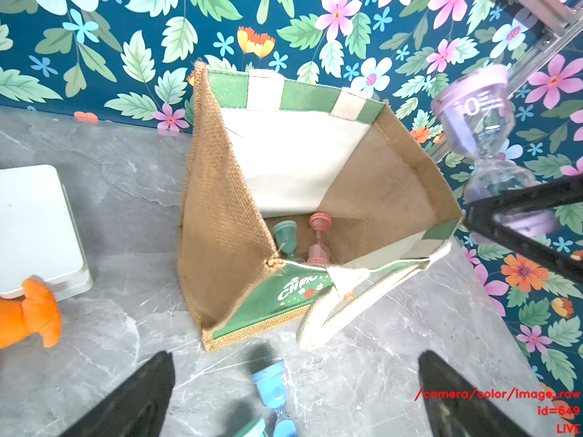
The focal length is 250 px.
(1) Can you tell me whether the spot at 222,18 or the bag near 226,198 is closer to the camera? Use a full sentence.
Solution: The spot at 222,18 and the bag near 226,198 differ in depth, and the closer of them is the bag near 226,198.
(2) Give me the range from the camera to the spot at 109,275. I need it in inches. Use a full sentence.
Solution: From where the picture was taken, the spot at 109,275 is about 12.5 inches away.
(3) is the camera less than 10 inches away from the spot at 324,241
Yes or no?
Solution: No.
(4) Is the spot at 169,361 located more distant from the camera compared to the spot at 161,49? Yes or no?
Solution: No.
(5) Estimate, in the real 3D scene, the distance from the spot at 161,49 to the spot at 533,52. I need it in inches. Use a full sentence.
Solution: The distance of the spot at 161,49 from the spot at 533,52 is about 30.0 inches.
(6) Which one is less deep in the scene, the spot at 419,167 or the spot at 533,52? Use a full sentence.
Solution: Looking at the spot at 419,167 and the spot at 533,52, what sits nearer the lens is the spot at 419,167.
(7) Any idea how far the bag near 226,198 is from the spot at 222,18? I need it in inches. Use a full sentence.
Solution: The real-world distance between the bag near 226,198 and the spot at 222,18 is approximately 13.3 inches.
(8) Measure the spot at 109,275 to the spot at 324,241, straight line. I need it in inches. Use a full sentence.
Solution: Going straight from the spot at 109,275 to the spot at 324,241 covers 12.8 inches.
